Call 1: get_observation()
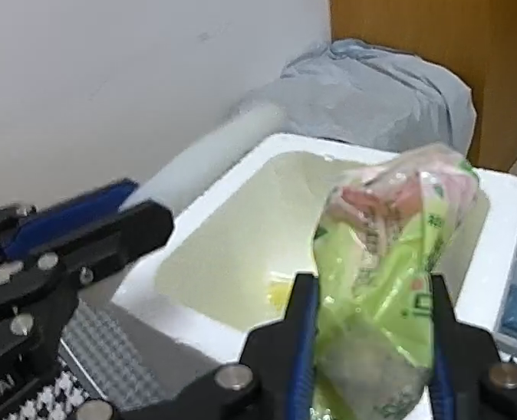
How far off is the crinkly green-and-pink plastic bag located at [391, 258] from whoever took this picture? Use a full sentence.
The range from the camera to the crinkly green-and-pink plastic bag located at [391, 258] is 102 mm.

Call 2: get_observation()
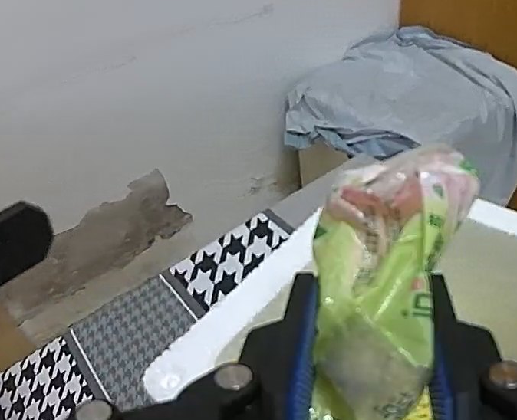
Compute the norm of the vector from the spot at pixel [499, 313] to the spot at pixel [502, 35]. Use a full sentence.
From the spot at pixel [499, 313] to the spot at pixel [502, 35] it is 1213 mm.

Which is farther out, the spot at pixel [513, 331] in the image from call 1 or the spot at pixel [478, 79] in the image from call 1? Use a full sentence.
Of the spot at pixel [513, 331] in the image from call 1 and the spot at pixel [478, 79] in the image from call 1, the one farther from the camera is the spot at pixel [478, 79] in the image from call 1.

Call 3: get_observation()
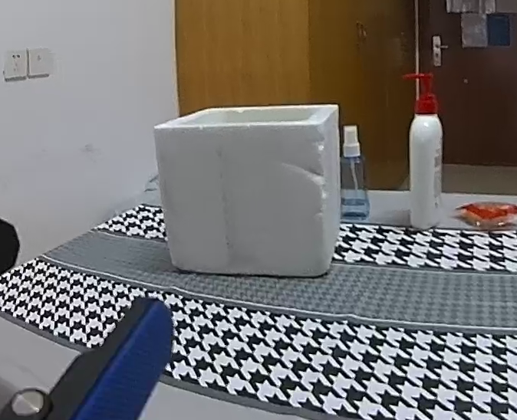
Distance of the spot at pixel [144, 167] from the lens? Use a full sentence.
The photo places the spot at pixel [144, 167] at a depth of 1780 mm.

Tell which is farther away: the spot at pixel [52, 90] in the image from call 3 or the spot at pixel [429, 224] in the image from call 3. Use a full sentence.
Of the spot at pixel [52, 90] in the image from call 3 and the spot at pixel [429, 224] in the image from call 3, the one farther from the camera is the spot at pixel [52, 90] in the image from call 3.

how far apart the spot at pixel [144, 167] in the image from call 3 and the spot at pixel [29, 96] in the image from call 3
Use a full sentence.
The actual distance between the spot at pixel [144, 167] in the image from call 3 and the spot at pixel [29, 96] in the image from call 3 is close to 596 mm.

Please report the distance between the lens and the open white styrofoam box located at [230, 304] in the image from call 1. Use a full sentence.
The camera is separated from the open white styrofoam box located at [230, 304] in the image from call 1 by 301 mm.

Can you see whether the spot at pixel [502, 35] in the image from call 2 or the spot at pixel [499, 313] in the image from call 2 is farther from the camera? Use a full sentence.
In terms of distance to the camera, between the spot at pixel [502, 35] in the image from call 2 and the spot at pixel [499, 313] in the image from call 2 the larger belongs to the spot at pixel [502, 35] in the image from call 2.

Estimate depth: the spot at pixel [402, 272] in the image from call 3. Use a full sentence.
Measured from the camera, the spot at pixel [402, 272] in the image from call 3 is 477 mm away.

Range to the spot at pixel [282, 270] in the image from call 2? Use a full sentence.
The spot at pixel [282, 270] in the image from call 2 sits 212 mm from the camera.

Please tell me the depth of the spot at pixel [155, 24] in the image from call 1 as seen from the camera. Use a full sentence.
Relative to the camera, the spot at pixel [155, 24] in the image from call 1 sits at a depth of 1130 mm.

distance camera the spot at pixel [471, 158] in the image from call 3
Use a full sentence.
From where the picture was taken, the spot at pixel [471, 158] in the image from call 3 is about 3768 mm away.

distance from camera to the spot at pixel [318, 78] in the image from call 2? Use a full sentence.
The distance from the camera to the spot at pixel [318, 78] in the image from call 2 is 1293 mm.

